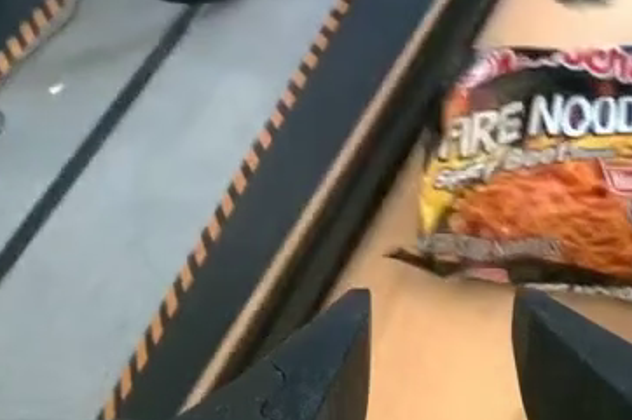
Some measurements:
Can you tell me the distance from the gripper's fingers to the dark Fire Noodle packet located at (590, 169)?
Around 136 millimetres to the dark Fire Noodle packet located at (590, 169).
